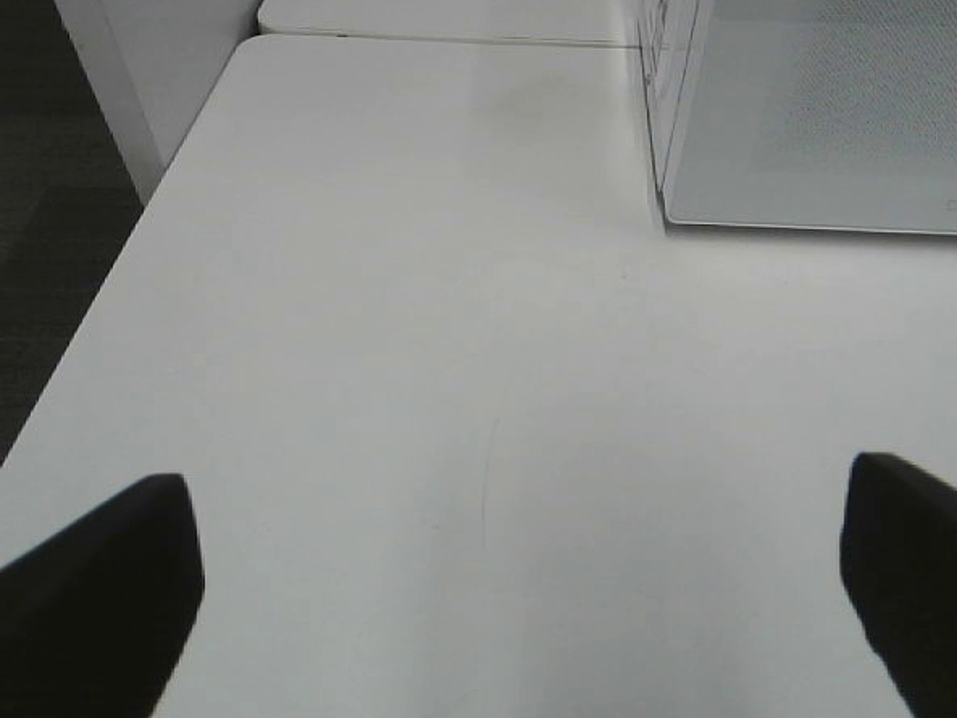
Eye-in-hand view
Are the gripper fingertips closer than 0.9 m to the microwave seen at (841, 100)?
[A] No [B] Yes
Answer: B
